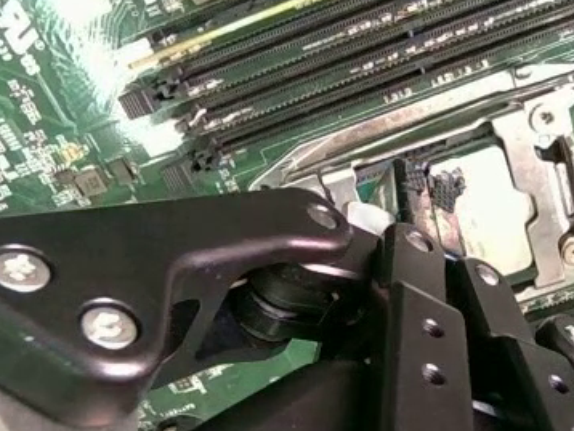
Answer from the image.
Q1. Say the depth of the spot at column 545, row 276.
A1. about 0.185 m

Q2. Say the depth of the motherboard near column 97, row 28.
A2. about 0.170 m

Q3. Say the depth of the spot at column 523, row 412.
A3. about 0.088 m

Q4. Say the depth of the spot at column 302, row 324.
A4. about 0.118 m

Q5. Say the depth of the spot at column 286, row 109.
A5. about 0.174 m

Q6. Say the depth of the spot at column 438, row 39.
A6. about 0.165 m

